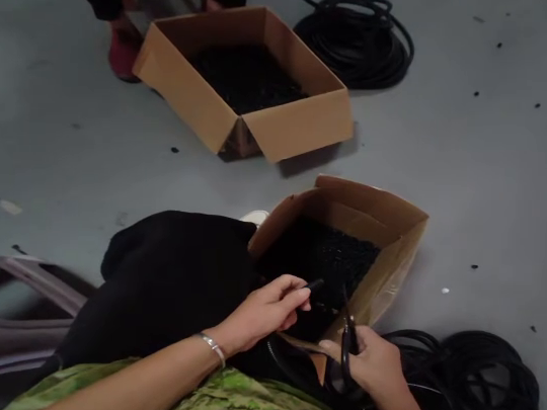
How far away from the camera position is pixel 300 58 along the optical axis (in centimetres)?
106.3

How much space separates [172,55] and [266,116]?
1.040 feet

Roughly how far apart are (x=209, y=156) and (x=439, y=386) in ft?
3.301

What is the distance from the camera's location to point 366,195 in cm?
67.0

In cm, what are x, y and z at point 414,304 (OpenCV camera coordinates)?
(43.0, 39.9, 87.7)

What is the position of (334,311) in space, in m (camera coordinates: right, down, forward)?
(0.159, 0.370, 0.784)

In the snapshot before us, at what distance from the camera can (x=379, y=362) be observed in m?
0.330

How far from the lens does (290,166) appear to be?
3.397ft

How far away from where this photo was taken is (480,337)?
806 millimetres

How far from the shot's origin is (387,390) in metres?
0.299

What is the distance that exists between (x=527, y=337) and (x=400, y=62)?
137.7 cm

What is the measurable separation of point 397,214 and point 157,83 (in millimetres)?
814

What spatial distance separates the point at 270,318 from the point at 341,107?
0.853 meters

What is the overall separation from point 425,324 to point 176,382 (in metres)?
0.832

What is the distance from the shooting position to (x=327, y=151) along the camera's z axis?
1088 mm

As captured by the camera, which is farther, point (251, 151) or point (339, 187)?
point (251, 151)

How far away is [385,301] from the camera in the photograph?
1.665 ft

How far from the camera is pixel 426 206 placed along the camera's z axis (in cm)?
104.7

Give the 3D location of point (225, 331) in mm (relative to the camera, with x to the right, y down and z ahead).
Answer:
(-51, 177, 325)
